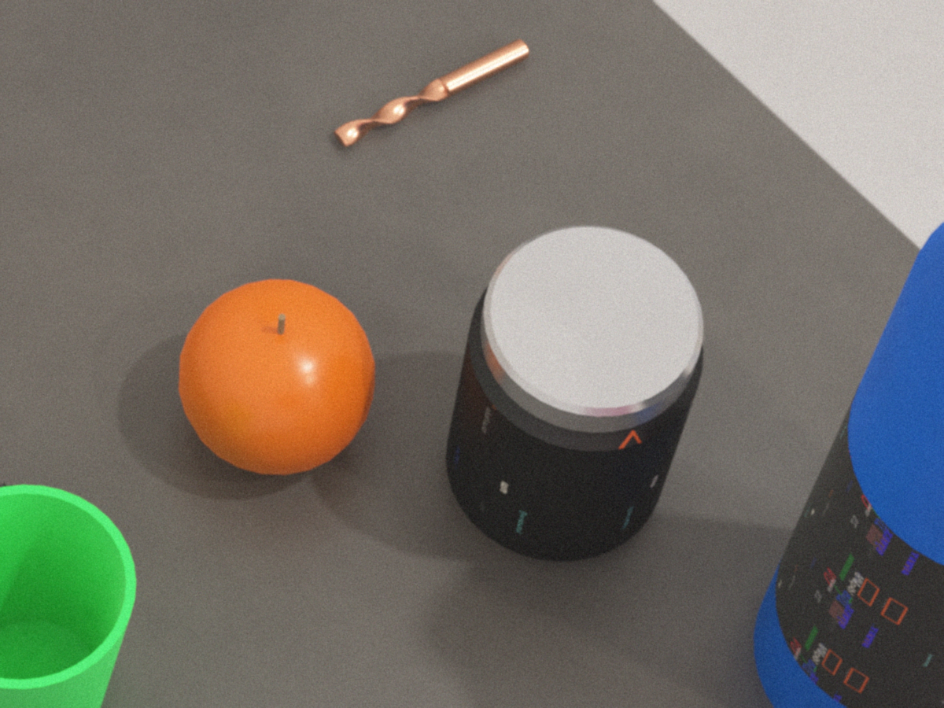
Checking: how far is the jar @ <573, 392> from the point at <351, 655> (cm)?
13.5cm
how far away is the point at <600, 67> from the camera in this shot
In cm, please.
111.1cm
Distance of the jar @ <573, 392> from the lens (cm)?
91.1cm
